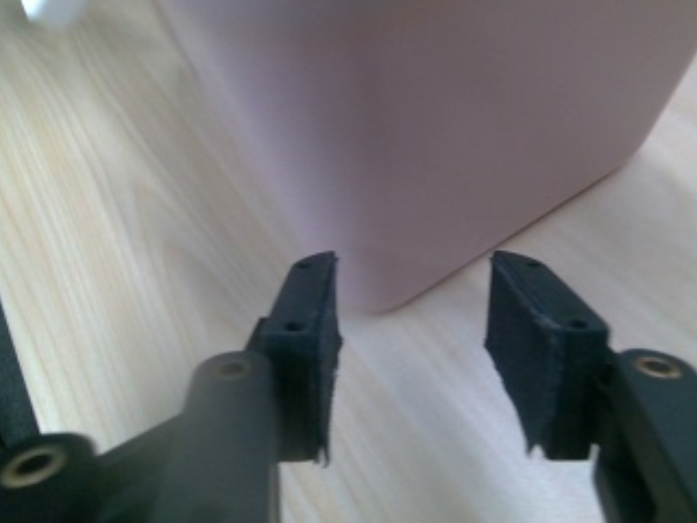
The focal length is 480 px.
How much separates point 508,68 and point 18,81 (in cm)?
29.6

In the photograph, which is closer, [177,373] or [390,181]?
[390,181]

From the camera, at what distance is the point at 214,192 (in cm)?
21.9

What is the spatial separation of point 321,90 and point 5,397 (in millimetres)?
287

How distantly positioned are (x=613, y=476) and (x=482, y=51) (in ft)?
0.284

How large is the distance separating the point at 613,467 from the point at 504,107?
0.292 feet

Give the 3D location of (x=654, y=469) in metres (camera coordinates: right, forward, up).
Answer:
(0.036, 0.054, -0.025)

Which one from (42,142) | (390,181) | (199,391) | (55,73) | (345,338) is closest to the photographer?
(199,391)

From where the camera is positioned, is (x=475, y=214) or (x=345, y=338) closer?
(x=475, y=214)

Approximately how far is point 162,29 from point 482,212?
24.4cm

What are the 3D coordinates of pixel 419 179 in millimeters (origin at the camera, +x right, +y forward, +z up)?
(19, 127, 22)

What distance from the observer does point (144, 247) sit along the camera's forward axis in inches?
8.27

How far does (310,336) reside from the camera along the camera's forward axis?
0.074 meters

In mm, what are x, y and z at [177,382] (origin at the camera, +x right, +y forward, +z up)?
(-63, 177, -44)

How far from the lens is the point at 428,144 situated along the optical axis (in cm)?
11.8

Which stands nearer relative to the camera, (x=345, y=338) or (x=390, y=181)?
(x=390, y=181)

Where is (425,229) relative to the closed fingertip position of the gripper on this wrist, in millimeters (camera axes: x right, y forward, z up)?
(10, 35, 16)

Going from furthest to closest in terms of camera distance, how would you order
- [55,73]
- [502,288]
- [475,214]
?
[55,73]
[475,214]
[502,288]

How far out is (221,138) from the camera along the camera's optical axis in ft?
0.772

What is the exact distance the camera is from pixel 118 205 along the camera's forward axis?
22.5 centimetres

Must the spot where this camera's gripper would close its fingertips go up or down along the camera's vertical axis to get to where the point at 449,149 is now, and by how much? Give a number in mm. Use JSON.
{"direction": "up", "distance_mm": 36}

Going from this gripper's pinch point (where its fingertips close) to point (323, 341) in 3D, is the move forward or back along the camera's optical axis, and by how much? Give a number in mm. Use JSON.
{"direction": "back", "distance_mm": 33}

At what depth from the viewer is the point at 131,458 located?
61 millimetres

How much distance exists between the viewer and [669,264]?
16.8 centimetres

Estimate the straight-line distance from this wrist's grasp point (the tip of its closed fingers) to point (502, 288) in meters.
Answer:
0.024

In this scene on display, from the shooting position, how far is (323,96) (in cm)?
9.9

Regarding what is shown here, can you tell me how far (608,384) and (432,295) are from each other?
4.24 inches
